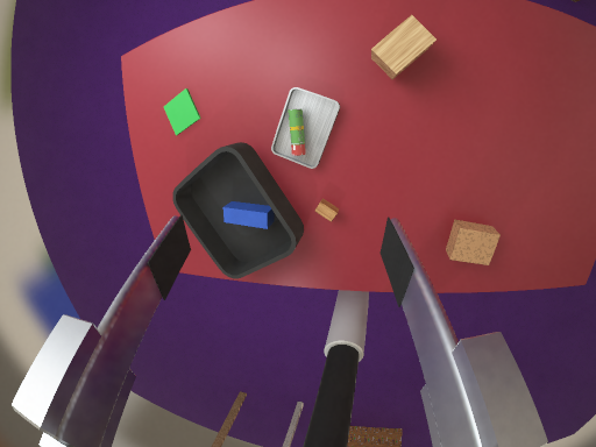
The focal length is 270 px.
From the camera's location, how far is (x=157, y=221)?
1.811ft

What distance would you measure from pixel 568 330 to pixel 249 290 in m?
2.623

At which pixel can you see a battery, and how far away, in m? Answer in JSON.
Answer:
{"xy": [297, 132], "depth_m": 0.373}

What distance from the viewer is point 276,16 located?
325mm

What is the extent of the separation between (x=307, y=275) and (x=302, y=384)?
6.992 feet

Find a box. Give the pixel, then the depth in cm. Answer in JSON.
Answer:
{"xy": [472, 242], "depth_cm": 35.1}

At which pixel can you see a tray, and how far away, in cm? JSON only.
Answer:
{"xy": [314, 126], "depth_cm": 38.2}

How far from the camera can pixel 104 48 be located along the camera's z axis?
1318 mm

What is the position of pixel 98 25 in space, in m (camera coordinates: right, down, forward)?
(-1.574, -1.565, 1.243)

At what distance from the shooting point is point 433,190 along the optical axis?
374mm

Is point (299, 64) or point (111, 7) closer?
point (299, 64)

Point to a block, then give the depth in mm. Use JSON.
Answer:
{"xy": [327, 210], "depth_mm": 412}

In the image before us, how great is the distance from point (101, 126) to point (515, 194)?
7.833ft

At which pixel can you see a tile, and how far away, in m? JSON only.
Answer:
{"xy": [182, 112], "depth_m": 0.425}

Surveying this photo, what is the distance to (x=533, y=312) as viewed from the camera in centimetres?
126.7

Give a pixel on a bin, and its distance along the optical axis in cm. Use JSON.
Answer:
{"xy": [240, 189], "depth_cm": 45.8}

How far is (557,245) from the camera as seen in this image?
0.332 meters

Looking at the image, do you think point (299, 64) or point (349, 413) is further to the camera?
point (349, 413)

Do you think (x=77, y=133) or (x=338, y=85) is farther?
(x=77, y=133)

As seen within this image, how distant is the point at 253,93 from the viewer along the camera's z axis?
1.270 ft

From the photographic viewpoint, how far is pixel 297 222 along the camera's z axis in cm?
43.6

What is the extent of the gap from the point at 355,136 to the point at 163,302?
2.390 metres

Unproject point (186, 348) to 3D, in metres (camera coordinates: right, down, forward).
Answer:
(-1.166, 1.313, 2.406)
